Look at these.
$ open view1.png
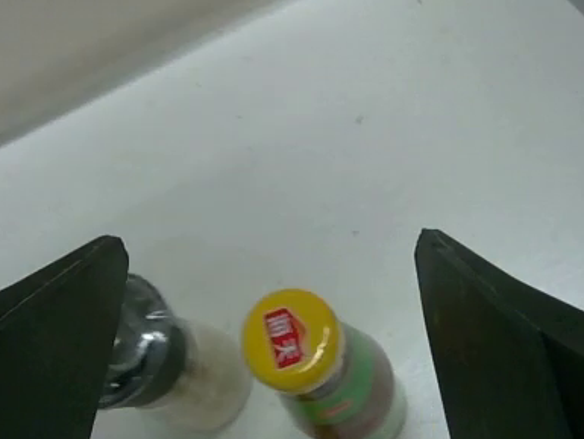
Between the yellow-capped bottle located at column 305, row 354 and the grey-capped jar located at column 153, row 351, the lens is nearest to the yellow-capped bottle.
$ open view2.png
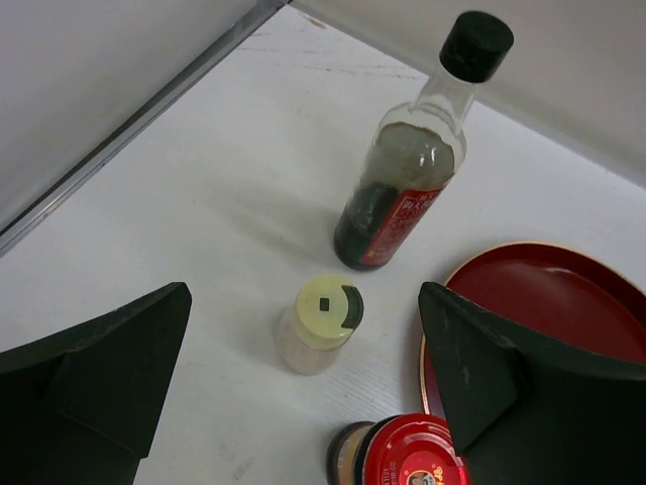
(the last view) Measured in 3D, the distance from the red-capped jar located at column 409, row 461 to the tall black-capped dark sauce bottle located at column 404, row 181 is 168 millimeters.
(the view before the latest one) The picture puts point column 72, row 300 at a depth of 115 millimeters.
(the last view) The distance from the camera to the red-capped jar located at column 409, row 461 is 208 millimeters.
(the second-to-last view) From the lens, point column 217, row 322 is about 408 millimeters away.
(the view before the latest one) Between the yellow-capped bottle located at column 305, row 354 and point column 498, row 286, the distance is 94 millimeters.
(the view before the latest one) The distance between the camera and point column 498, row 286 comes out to 104 millimeters.
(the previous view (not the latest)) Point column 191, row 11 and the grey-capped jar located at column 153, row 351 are 342 millimeters apart.
